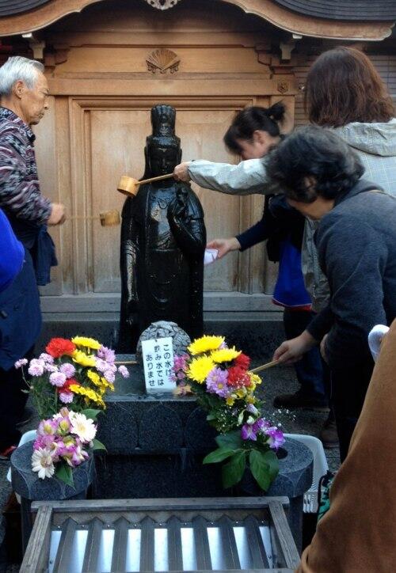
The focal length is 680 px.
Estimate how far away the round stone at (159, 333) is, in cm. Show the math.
Edge pixels: (137, 341), (190, 341)
Actual span ~ 29.3 cm
Apparent span = 190 - 137 = 53 px
Depth = focal length * actual span / apparent span = 680 * 29.3 / 53 = 375.9 cm
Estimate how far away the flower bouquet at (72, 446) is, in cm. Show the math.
Edge pixels: (67, 409), (68, 484)
Actual span ~ 31.5 cm
Apparent span = sqrt((68 - 67)**2 + (484 - 409)**2) = 75 px
Depth = focal length * actual span / apparent span = 680 * 31.5 / 75 = 285.6 cm
